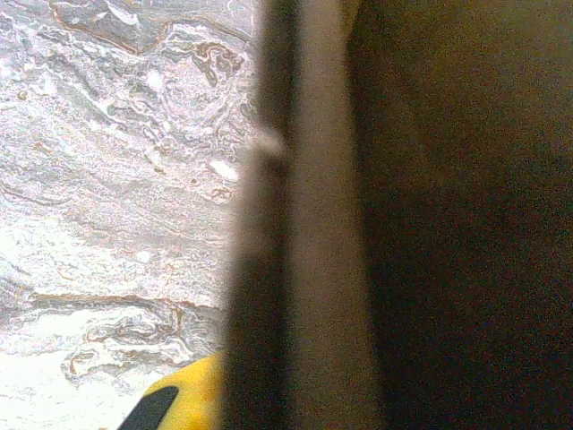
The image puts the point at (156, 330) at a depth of 12 inches.
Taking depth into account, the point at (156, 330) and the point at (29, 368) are 4 inches apart.
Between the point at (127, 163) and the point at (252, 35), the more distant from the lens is the point at (252, 35).
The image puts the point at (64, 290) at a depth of 12 inches.
